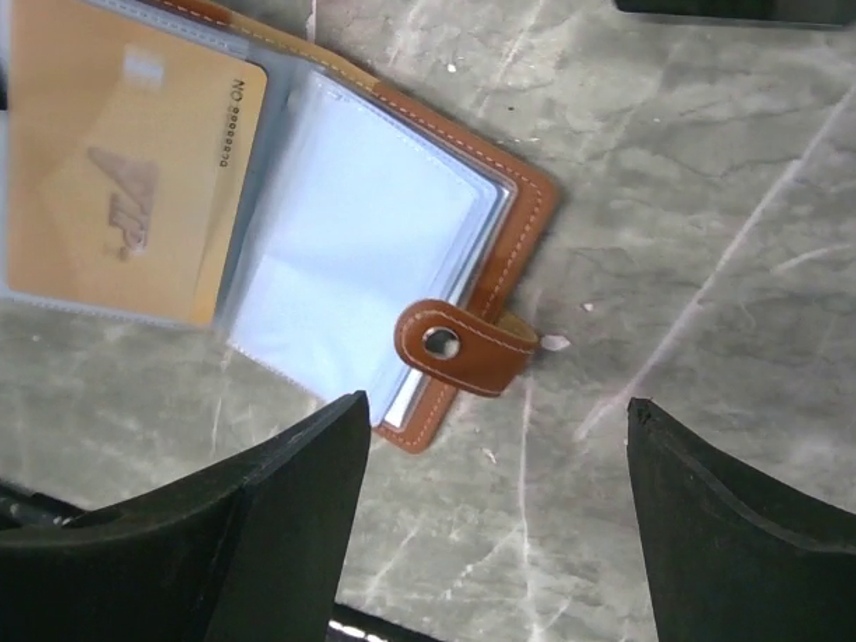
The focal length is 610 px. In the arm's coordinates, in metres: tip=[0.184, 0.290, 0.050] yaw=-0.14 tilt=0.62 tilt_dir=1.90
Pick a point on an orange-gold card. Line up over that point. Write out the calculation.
Orange-gold card: at (133, 104)
Where the gripper would land: (525, 372)
Error right in the picture ≈ -0.096 m
Error up in the picture ≈ 0.072 m
Picture right, in the arm's axes = (cos(yaw), sin(yaw)) = (cos(-0.14), sin(-0.14)) = (0.990, -0.140)
Picture up, in the arm's axes = (-sin(yaw), cos(yaw)) = (0.140, 0.990)
Move = error right * picture right + error up * picture up = -0.096 * (0.990, -0.140) + 0.072 * (0.140, 0.990) = (-0.085, 0.085) m
New position = tip + move = (0.184, 0.290) + (-0.085, 0.085) = (0.099, 0.375) m
Distance to move = sqrt((-0.085)^2 + 0.085^2) = 0.120 m
Lined up already (within 0.02 m)? 0.120 >= 0.02, so no
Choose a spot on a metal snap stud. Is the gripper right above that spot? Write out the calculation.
Metal snap stud: at (442, 343)
Where the gripper would land: (525, 372)
Error right in the picture ≈ -0.020 m
Error up in the picture ≈ 0.010 m
Picture right, in the arm's axes = (cos(yaw), sin(yaw)) = (cos(-0.14), sin(-0.14)) = (0.990, -0.140)
Picture up, in the arm's axes = (-sin(yaw), cos(yaw)) = (0.140, 0.990)
Move = error right * picture right + error up * picture up = -0.020 * (0.990, -0.140) + 0.010 * (0.140, 0.990) = (-0.018, 0.013) m
New position = tip + move = (0.184, 0.290) + (-0.018, 0.013) = (0.166, 0.303) m
Distance to move = sqrt((-0.018)^2 + 0.013^2) = 0.022 m
Lined up (within 0.02 m)? 0.022 >= 0.02, so no
